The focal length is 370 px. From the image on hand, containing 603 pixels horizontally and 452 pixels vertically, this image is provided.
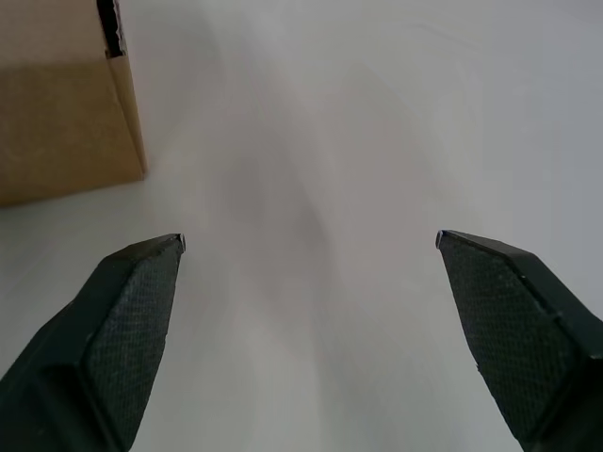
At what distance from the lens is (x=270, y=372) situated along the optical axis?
12.9cm

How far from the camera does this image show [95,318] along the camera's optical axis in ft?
0.197

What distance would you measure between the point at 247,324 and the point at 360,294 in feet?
0.152

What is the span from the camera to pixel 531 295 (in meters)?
0.065

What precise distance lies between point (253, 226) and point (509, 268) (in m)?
0.105

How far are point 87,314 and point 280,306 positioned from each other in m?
0.088

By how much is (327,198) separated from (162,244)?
9.5cm

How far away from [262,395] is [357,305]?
49mm

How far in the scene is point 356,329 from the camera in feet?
0.464

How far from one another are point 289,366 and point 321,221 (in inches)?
2.46

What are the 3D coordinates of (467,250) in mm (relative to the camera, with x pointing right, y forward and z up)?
(40, 86, -6)

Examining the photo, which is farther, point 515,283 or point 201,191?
point 201,191

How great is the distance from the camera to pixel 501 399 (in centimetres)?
7.3

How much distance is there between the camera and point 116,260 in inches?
2.90

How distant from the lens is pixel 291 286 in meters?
0.147

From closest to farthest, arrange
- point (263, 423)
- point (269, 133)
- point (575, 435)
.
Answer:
point (575, 435), point (263, 423), point (269, 133)

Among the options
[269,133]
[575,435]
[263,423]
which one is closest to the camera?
[575,435]

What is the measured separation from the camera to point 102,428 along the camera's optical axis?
6.1 centimetres

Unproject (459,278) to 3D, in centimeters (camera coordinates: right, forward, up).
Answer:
(4.1, 9.2, -1.3)

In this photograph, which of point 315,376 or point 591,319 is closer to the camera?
point 591,319

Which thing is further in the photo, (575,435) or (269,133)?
(269,133)

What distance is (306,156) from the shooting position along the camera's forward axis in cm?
18.2

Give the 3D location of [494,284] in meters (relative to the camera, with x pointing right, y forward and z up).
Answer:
(0.041, 0.076, -0.012)
